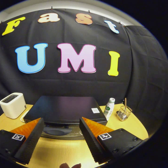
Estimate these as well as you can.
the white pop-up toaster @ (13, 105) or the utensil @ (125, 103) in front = The white pop-up toaster
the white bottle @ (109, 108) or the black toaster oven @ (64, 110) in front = The black toaster oven
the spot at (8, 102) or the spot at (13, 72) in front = The spot at (8, 102)
